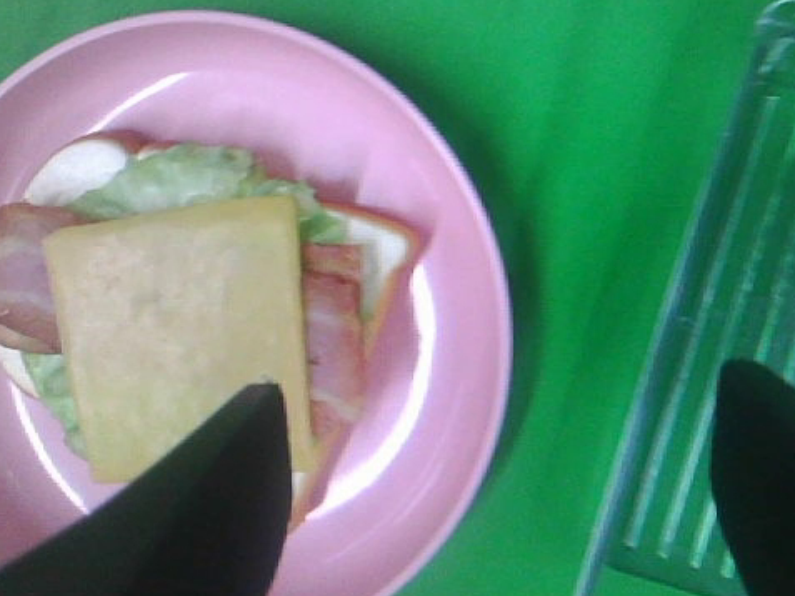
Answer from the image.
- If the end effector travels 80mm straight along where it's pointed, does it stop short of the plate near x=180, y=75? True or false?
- True.
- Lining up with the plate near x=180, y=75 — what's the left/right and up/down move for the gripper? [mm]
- Left by 103mm, up by 14mm.
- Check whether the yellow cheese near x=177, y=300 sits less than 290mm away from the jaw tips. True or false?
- True.
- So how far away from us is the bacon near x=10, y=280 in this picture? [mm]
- 278mm.
